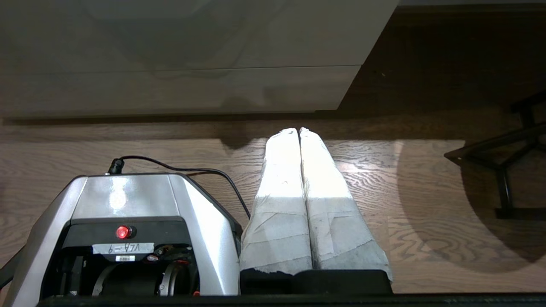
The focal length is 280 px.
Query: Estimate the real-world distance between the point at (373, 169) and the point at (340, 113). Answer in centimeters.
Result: 20 centimeters
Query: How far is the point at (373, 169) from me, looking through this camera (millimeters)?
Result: 827 millimeters
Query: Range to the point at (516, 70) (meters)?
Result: 0.88 meters
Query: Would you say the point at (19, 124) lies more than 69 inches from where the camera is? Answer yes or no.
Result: no
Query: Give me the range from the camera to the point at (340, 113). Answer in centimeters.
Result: 86 centimeters
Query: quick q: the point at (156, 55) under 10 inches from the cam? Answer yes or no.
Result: no
